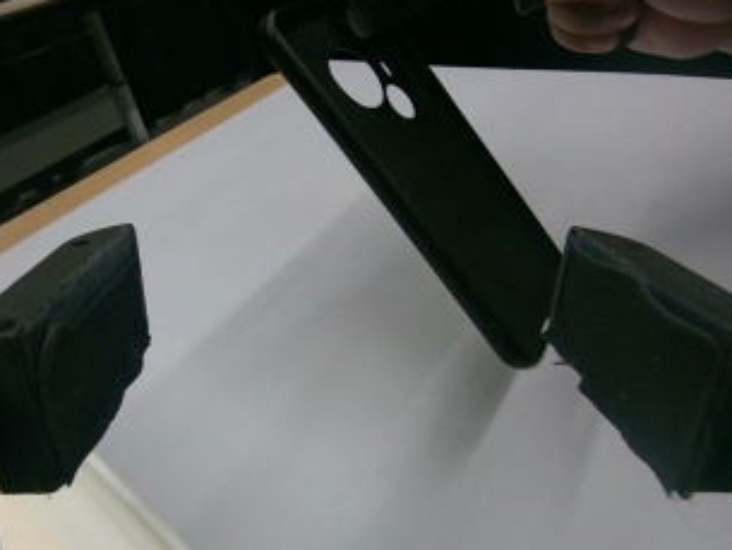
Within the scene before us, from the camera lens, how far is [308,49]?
191 millimetres

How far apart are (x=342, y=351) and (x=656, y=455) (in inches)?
8.44

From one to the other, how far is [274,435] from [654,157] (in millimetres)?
346

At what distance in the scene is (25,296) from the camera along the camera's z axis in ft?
0.226

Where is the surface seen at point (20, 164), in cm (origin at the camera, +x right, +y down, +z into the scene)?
(-110.9, -35.6, 155.4)

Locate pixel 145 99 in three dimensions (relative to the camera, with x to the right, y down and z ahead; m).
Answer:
(-0.989, -0.787, 2.230)

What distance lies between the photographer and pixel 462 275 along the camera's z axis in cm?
19.8

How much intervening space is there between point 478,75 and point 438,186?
17.05 inches

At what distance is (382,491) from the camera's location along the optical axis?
0.726ft

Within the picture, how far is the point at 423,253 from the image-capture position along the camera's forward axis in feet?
0.649

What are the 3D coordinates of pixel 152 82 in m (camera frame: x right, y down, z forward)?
(-0.957, -0.862, 2.233)

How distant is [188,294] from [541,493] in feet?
0.779

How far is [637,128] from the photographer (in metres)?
0.449

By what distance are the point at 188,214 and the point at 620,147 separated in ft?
1.147

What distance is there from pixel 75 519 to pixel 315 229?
238 mm

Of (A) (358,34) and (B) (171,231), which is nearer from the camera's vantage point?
(A) (358,34)

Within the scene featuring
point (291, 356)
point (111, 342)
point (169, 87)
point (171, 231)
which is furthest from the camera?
point (169, 87)

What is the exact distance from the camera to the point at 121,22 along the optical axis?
2036 mm

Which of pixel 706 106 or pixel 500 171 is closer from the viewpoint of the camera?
pixel 500 171

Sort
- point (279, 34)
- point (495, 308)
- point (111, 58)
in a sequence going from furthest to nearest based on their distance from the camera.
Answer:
point (111, 58), point (495, 308), point (279, 34)

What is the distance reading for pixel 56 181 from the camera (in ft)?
6.417

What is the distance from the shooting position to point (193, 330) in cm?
31.1

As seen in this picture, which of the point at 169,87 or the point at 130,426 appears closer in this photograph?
the point at 130,426
